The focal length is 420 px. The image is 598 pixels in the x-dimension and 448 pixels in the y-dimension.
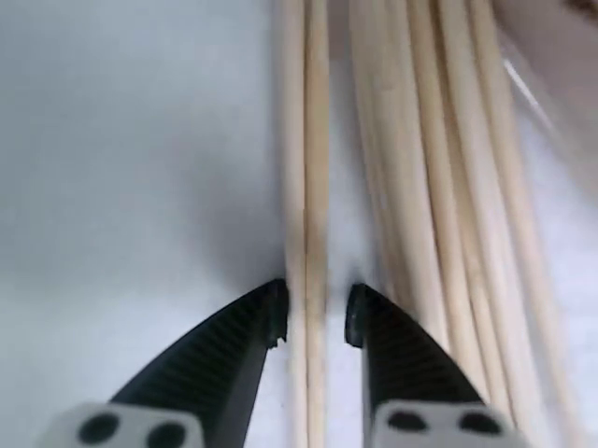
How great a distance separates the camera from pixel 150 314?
15.6cm

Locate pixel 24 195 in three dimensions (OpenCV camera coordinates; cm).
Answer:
(-9.5, -1.0, 14.2)

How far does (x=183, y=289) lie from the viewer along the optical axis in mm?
155

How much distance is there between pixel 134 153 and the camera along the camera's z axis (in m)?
0.140

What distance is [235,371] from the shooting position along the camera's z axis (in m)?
0.095

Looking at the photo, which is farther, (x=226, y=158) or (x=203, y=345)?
(x=226, y=158)

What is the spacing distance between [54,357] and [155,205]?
72 millimetres

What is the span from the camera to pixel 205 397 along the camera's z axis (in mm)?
87

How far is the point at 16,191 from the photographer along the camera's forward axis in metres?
0.141

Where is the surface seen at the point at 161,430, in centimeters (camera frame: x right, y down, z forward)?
(-2.6, 3.6, 7.5)

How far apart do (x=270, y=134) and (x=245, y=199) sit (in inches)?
0.95

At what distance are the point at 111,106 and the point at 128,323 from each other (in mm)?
77

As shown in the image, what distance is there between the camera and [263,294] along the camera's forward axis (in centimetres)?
12.9

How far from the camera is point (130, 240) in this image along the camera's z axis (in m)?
0.148

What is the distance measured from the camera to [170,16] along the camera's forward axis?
12.9cm

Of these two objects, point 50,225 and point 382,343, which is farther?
point 50,225

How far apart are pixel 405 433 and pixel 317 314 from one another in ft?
0.233

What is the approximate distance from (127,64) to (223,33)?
0.032 meters

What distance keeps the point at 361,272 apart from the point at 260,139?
0.057 metres

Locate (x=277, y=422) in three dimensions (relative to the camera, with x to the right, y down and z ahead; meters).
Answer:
(-0.012, 0.074, 0.158)

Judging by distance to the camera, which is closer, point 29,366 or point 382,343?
point 382,343
